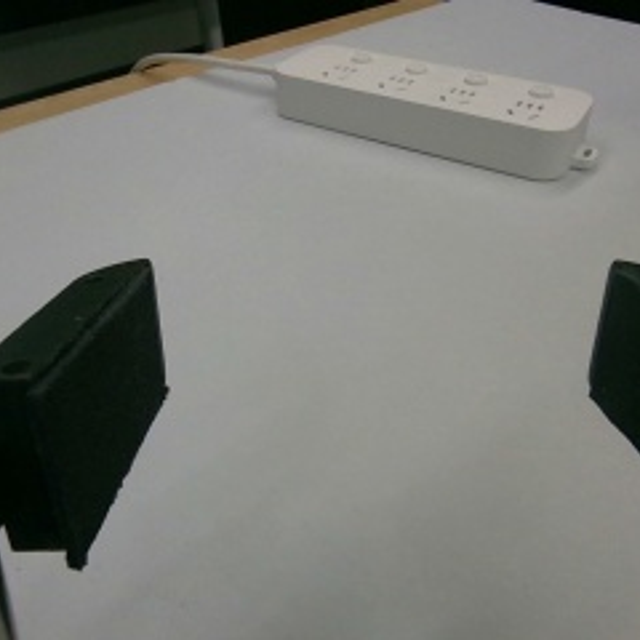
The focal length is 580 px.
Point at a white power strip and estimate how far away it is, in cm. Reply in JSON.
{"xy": [492, 121], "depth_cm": 32.9}
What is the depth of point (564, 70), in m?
0.469
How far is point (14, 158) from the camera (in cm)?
37.5
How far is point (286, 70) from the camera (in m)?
0.391
